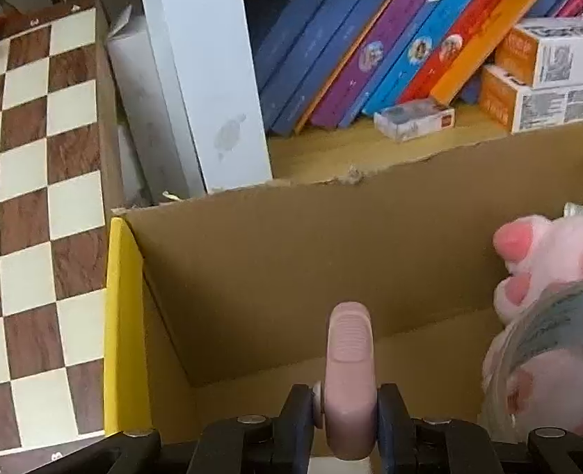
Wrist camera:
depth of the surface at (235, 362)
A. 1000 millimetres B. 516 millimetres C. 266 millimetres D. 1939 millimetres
C.
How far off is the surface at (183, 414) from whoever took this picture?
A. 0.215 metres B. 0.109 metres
A.
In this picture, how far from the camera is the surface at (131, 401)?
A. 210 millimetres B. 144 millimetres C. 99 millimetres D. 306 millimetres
B.
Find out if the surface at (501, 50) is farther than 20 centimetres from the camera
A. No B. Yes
B.
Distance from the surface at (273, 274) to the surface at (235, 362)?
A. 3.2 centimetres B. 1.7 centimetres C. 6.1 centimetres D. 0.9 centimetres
C.
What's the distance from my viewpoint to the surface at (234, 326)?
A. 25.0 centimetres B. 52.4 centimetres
A.
